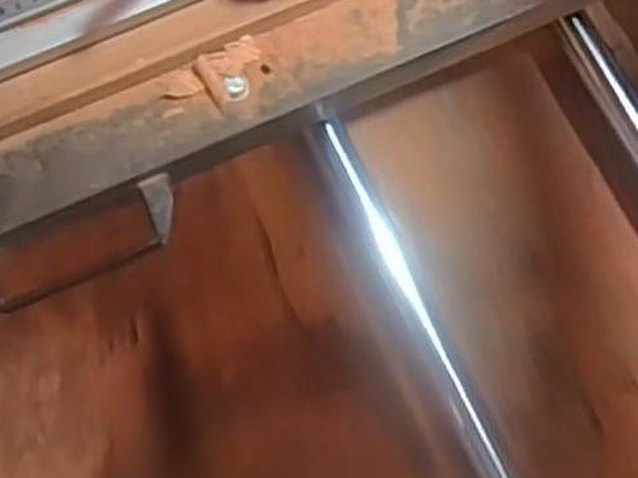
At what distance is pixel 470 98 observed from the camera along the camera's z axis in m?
0.68

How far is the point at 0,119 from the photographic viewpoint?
48.9cm

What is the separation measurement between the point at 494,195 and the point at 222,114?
23.9 cm

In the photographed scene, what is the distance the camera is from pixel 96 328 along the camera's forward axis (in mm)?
1342

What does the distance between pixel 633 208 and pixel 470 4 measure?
22.6 centimetres

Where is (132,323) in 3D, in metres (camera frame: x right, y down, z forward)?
(-0.278, 0.124, 1.338)

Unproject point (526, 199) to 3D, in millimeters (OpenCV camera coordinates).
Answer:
(149, -32, 683)

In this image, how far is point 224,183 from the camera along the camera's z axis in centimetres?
138.0

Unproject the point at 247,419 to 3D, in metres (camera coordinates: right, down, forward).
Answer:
(-0.107, 0.257, 1.341)

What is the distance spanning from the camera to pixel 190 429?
4.332 ft

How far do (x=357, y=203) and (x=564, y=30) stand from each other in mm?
204

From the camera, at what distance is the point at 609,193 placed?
2.285ft

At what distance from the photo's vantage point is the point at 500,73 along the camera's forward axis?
0.69m

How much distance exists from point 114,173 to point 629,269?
1.272 ft

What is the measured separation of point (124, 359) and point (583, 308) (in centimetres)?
81.5

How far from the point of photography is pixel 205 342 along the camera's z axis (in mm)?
1348

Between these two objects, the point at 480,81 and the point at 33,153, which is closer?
the point at 33,153

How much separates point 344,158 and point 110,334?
2.639 feet

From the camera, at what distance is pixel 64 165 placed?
517mm
